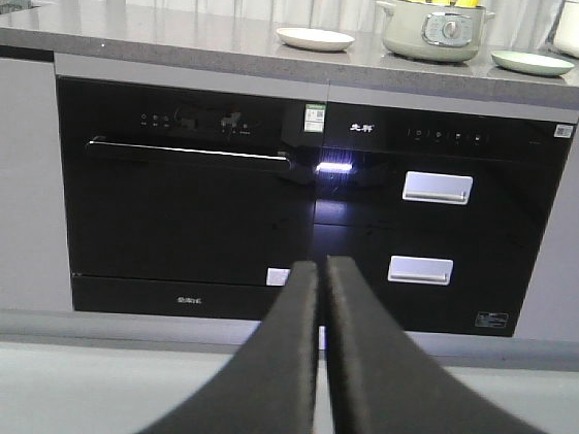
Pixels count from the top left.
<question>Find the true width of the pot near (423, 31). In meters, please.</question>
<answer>0.12 m</answer>
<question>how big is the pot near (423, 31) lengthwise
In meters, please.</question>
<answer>0.23 m</answer>
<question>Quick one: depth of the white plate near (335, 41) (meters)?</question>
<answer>1.22 m</answer>
